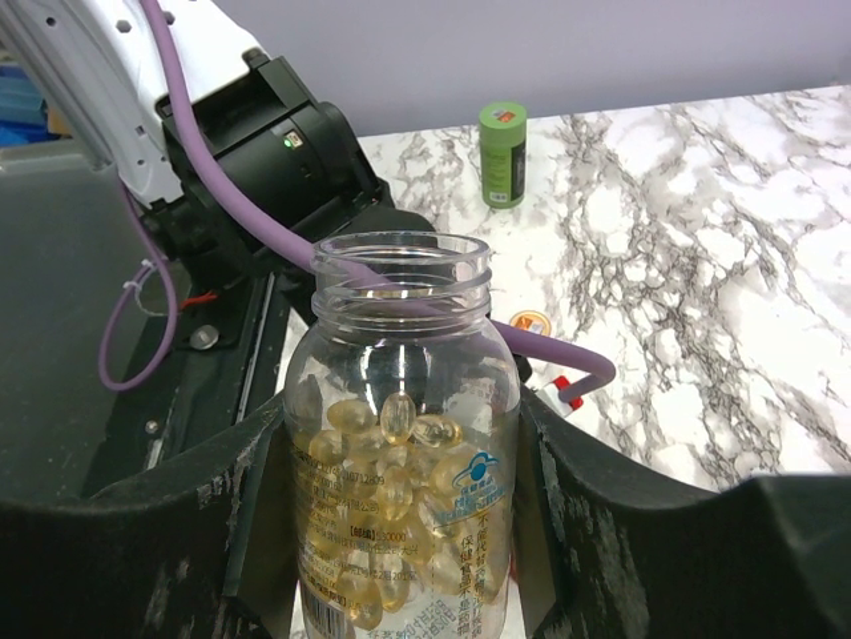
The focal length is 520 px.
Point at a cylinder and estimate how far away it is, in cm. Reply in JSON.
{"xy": [500, 120], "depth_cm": 53.3}
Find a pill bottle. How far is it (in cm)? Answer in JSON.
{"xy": [400, 396], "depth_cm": 9.4}
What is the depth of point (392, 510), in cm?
9.4
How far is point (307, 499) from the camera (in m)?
0.10
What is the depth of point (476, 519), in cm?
9.9
